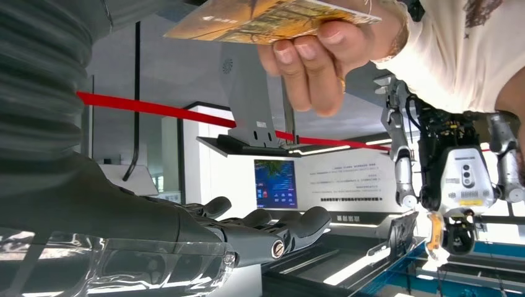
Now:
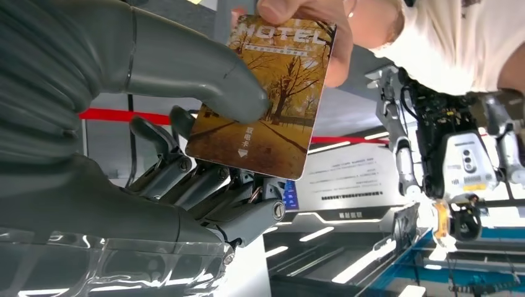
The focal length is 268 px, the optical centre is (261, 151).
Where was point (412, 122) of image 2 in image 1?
[416, 131]
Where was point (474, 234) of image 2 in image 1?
[466, 248]
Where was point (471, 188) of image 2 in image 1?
[467, 203]
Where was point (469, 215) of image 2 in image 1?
[463, 229]
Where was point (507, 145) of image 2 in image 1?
[508, 163]
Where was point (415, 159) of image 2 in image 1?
[415, 169]
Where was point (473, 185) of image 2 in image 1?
[469, 200]
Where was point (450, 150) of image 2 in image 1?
[450, 163]
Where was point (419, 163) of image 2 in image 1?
[419, 172]
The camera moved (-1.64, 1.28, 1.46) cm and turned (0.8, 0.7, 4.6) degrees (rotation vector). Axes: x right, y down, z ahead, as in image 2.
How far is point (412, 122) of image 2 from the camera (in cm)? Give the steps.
In image 1: (416, 131)
Lens distortion: small
Without the rotation = (416, 131) rotated by (-0.8, -0.7, -4.6) degrees = (410, 123)
Parallax in x = 410 - 412 = -2 px, too small to triangulate
Depth: about 176.6 cm
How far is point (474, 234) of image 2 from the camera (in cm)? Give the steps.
In image 1: (466, 248)
Lens distortion: small
Without the rotation = (466, 248) rotated by (-0.8, -0.7, -4.6) degrees = (469, 235)
Parallax in x = 469 - 474 = -5 px, too small to triangulate
Depth: about 162.0 cm
